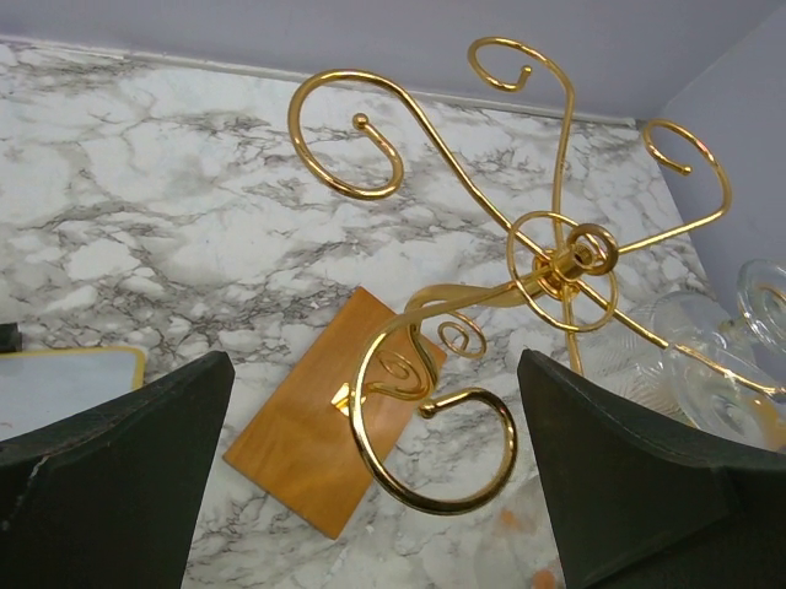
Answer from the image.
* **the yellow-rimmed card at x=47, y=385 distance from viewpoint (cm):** 36.3
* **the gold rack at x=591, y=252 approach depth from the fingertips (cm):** 5.3
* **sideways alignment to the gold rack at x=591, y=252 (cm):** 8.3 to the right
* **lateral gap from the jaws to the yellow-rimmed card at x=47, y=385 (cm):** 26.0 to the left
